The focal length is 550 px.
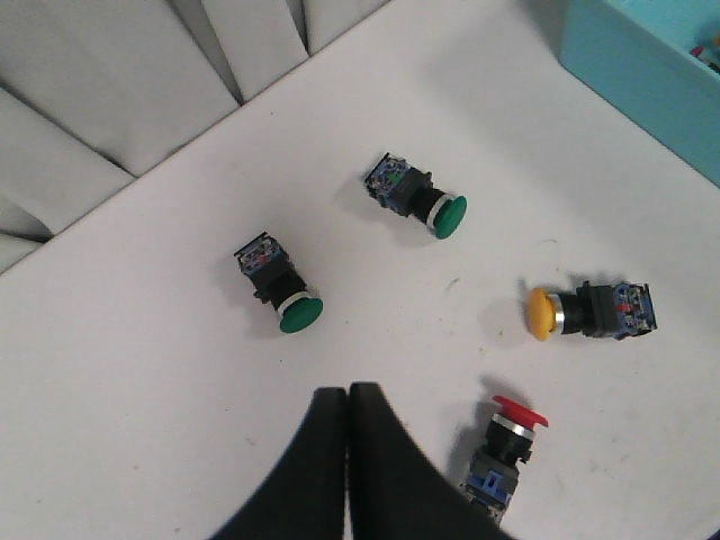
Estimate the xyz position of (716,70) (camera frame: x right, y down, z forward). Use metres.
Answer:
(0.285, -0.140, 0.444)

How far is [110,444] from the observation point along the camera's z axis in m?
0.423

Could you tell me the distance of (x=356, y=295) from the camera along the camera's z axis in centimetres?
43.3

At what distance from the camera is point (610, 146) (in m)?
0.450

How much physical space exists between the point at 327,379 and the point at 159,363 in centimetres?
13.6

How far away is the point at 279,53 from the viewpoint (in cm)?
46.1

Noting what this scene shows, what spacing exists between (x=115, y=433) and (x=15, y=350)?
116 millimetres

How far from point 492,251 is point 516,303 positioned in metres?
0.045

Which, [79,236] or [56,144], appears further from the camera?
[79,236]

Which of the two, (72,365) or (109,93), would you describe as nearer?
(109,93)

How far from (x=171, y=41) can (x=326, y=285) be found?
20.8 cm

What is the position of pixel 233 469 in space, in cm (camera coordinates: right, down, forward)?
(-9.3, 16.4, 40.6)

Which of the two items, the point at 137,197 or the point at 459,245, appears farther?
the point at 137,197

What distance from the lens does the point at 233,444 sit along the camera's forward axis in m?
0.411

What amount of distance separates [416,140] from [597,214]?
158 millimetres

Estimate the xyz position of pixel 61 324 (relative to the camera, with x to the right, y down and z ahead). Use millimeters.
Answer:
(-245, 65, 456)

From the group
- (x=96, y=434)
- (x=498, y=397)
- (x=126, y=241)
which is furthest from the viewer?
(x=126, y=241)

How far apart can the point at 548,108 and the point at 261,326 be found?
298 mm

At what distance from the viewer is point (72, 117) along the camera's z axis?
1.304ft

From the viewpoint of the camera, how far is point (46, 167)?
0.404 meters

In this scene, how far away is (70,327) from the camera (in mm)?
454

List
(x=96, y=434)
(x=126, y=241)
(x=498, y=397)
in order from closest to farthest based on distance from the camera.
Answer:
(x=498, y=397), (x=96, y=434), (x=126, y=241)

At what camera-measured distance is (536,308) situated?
400mm
